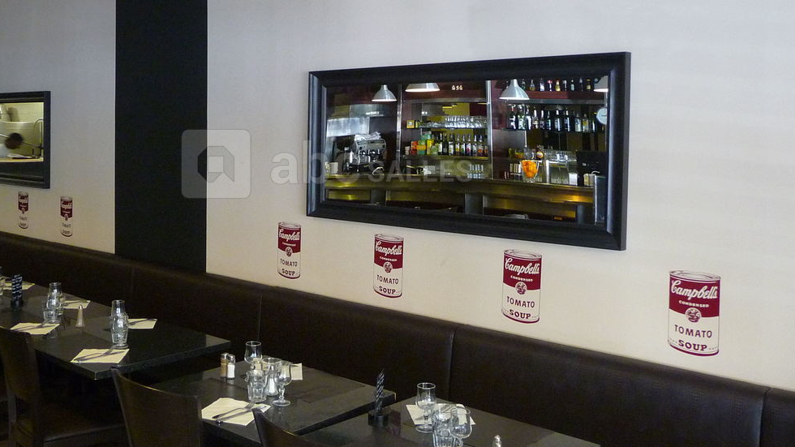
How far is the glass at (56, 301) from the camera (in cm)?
416.6
